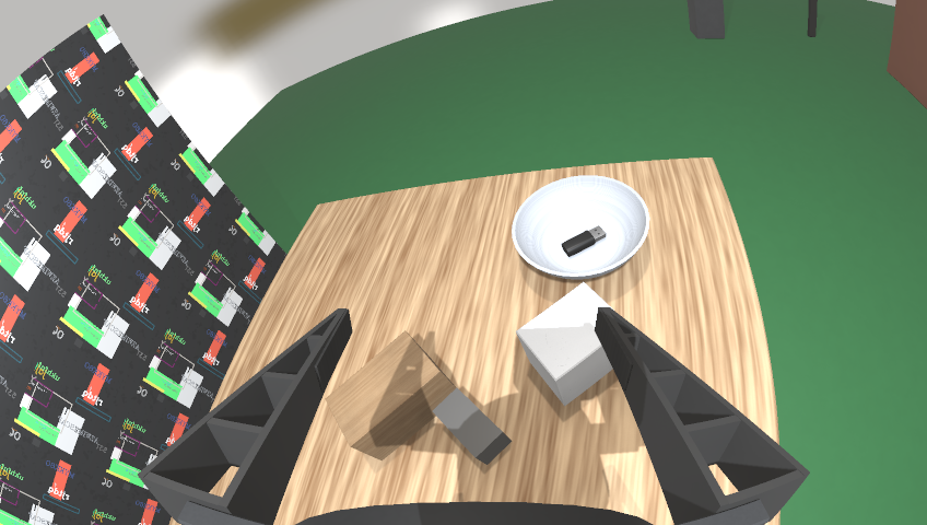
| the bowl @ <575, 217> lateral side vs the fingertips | Right. |
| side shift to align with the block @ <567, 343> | Right by 2 in. |
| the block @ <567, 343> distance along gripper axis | 3 in. |
